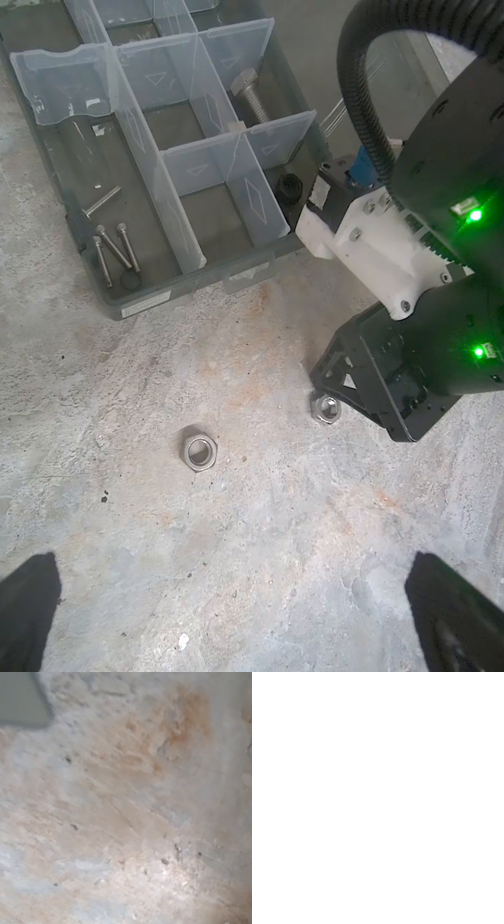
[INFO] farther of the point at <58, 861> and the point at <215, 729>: the point at <58, 861>
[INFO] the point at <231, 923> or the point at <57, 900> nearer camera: the point at <231, 923>
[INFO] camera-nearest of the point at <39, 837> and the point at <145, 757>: the point at <145, 757>
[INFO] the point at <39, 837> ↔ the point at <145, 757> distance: 0.044 m
